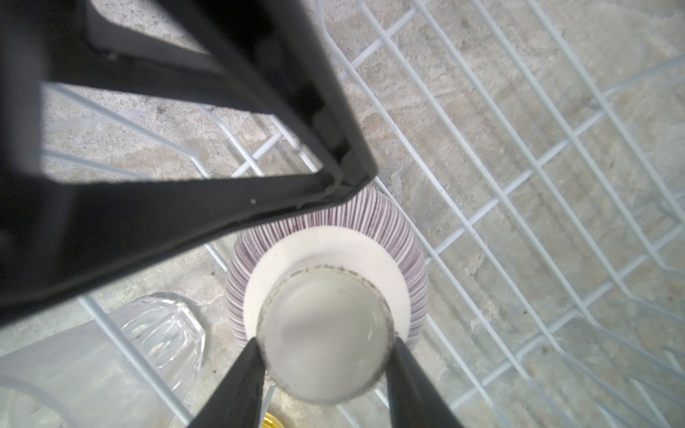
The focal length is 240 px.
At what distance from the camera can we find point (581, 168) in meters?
0.164

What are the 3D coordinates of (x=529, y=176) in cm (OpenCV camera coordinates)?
(14.1, -2.4, 16.4)

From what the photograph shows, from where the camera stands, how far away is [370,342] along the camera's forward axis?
0.267 ft

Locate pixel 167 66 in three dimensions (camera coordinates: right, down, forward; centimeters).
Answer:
(-4.1, -3.6, 6.3)

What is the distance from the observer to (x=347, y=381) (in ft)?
0.269

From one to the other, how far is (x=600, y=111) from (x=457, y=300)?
0.501 ft

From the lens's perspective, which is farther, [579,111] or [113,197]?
[579,111]

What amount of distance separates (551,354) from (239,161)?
25.7 centimetres

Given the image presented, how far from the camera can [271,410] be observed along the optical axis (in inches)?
7.01

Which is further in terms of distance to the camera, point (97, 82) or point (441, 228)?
point (441, 228)

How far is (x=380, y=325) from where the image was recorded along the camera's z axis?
3.20 inches

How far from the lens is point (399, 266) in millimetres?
98

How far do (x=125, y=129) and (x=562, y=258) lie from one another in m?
0.315

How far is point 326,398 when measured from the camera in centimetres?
8.2

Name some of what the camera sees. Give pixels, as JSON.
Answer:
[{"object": "clear tumbler", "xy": [159, 334]}]

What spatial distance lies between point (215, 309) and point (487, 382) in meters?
0.205

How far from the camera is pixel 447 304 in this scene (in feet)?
0.560

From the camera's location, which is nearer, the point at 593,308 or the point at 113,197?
the point at 113,197
